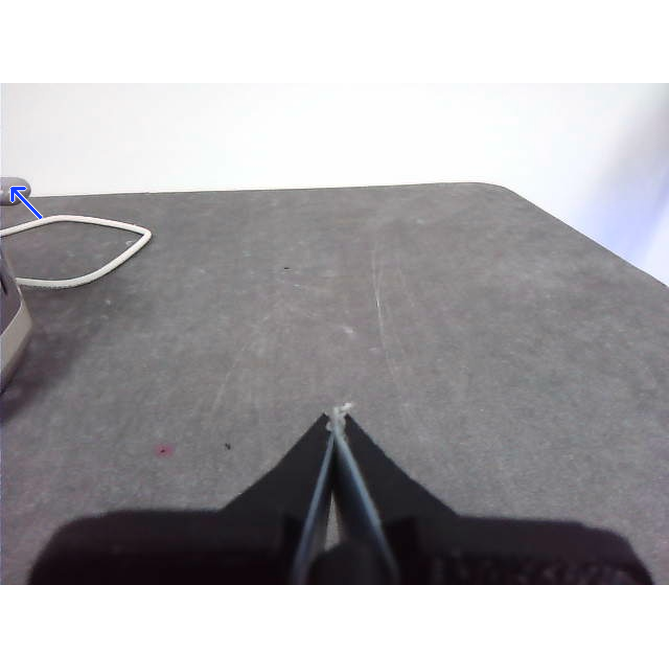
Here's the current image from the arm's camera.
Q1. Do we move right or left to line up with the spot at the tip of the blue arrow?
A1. Left.

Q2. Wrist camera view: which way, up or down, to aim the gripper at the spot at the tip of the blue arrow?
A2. Up.

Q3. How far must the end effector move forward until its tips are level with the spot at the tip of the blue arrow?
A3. 171 mm.

